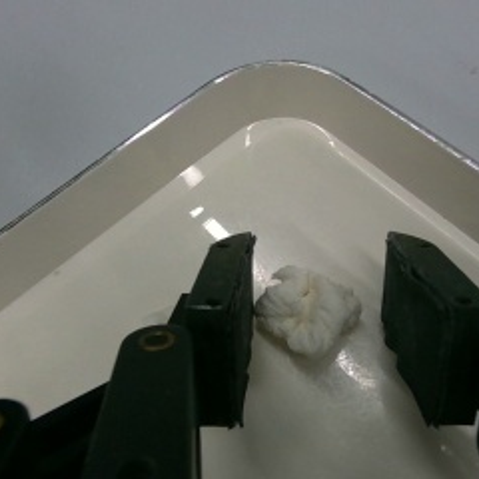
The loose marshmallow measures 0.017m across.
